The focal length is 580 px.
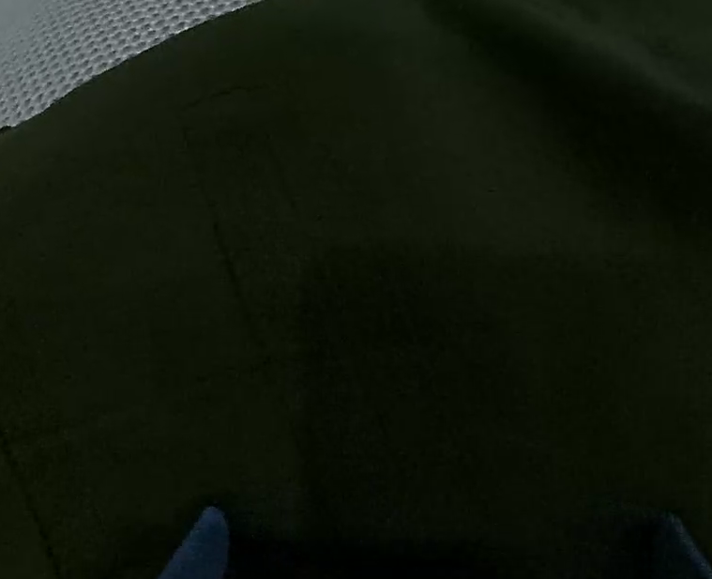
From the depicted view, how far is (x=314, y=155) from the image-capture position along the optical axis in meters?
0.133

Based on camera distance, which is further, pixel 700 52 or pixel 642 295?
pixel 700 52

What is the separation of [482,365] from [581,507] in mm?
36

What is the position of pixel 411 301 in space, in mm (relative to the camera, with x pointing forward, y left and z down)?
(121, -12, 3)

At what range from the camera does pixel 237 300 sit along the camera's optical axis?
124 millimetres

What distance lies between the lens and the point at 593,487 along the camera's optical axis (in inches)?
4.19

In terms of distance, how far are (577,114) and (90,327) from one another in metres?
0.128

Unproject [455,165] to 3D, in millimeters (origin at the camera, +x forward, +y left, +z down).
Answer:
(131, -22, -29)

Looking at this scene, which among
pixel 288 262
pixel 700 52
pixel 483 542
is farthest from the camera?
pixel 700 52

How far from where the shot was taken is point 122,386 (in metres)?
0.118

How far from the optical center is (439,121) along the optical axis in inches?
5.30

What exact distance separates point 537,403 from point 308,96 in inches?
3.53

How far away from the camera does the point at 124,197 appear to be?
12.8 centimetres

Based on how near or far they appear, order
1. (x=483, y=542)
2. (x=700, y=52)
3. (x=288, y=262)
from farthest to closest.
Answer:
(x=700, y=52), (x=288, y=262), (x=483, y=542)

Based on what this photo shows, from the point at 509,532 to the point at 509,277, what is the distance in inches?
2.12

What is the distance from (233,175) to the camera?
132mm

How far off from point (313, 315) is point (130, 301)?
4.2 cm

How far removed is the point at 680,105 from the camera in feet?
0.430

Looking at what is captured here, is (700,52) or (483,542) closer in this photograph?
(483,542)

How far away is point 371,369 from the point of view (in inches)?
4.65

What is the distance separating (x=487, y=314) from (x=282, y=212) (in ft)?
0.166

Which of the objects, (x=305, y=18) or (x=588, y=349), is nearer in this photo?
(x=588, y=349)

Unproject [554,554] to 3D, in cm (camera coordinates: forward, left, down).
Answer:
(10.2, -3.9, 5.3)
